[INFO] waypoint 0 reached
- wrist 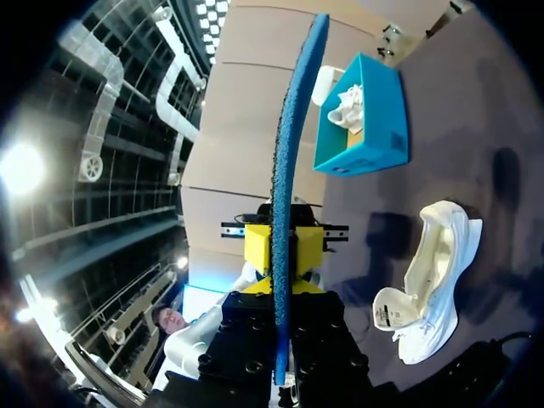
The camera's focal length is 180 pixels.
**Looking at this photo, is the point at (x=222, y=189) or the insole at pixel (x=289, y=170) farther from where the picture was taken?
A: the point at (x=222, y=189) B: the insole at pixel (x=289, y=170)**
A

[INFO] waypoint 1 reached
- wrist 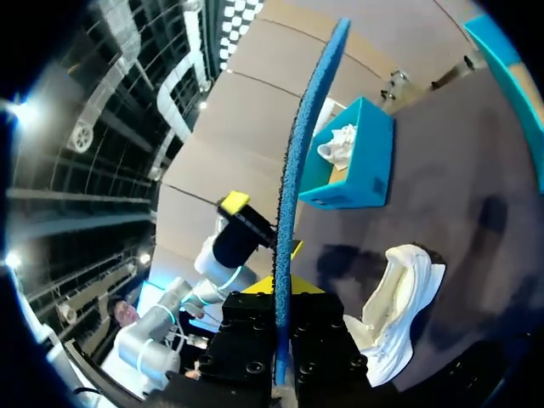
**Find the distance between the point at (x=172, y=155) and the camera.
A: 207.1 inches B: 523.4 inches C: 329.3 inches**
A

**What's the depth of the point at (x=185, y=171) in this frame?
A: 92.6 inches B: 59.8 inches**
B

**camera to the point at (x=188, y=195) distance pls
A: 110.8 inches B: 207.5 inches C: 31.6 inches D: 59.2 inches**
D

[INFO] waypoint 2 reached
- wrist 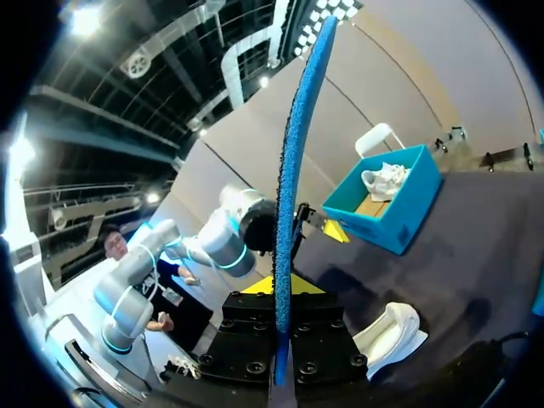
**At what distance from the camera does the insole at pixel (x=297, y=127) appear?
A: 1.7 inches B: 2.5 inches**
B

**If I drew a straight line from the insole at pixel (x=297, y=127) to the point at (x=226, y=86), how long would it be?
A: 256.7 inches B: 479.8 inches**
A

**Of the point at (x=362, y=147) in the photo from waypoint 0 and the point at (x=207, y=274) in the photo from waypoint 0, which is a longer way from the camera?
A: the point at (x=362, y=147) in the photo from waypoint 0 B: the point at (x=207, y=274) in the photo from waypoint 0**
B

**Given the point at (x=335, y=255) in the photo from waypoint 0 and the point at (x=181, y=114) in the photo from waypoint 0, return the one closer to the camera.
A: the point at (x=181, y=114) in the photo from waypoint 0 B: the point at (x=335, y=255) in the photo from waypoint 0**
B

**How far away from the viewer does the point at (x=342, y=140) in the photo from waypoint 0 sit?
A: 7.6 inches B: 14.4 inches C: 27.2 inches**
C

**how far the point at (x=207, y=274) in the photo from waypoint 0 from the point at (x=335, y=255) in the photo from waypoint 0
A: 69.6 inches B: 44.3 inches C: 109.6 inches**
A

